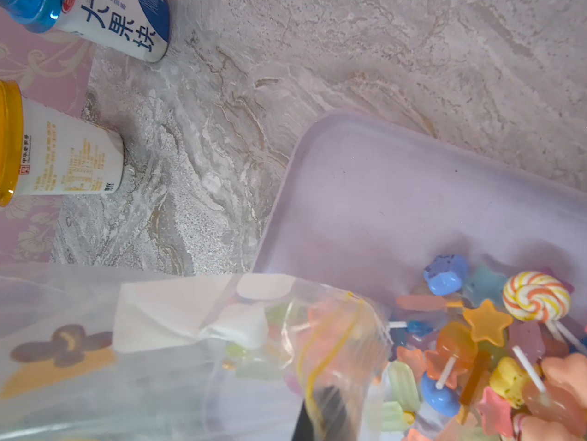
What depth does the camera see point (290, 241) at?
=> 23.1 cm
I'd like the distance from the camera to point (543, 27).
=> 15.4 cm
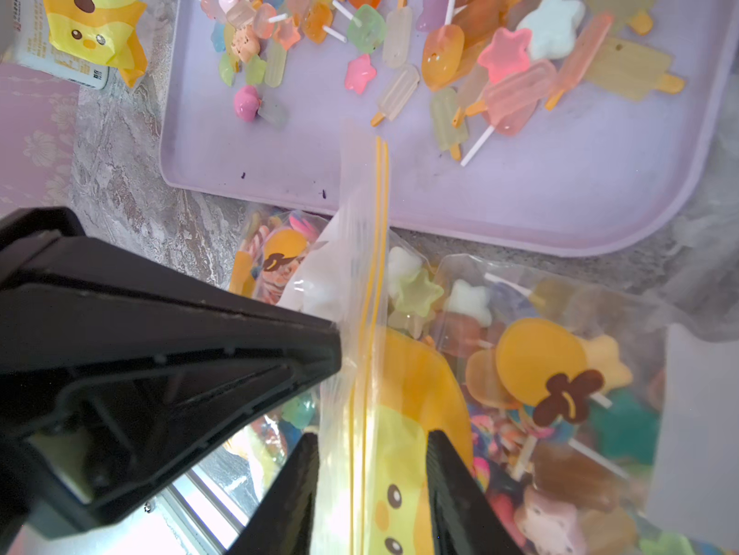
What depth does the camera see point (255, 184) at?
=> 24.1 cm
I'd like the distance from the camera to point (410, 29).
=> 16.9 cm
